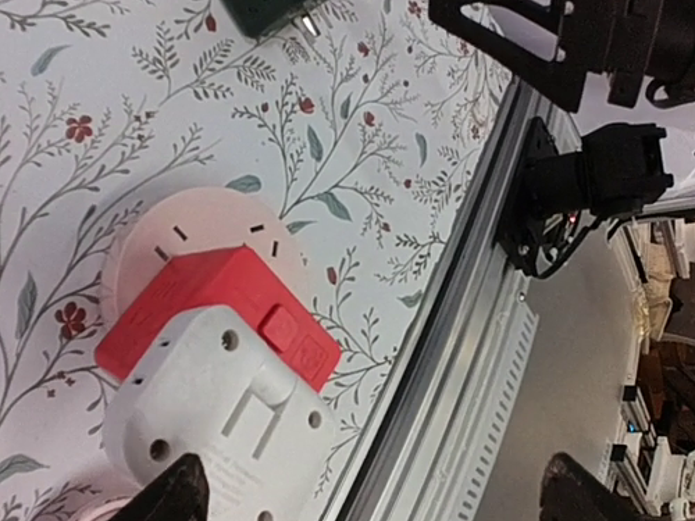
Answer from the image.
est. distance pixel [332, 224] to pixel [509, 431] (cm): 27.8
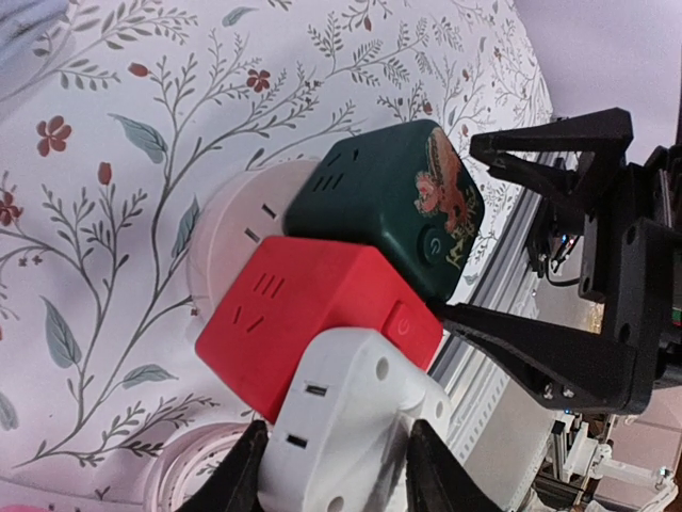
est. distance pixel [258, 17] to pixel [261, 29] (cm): 0.8
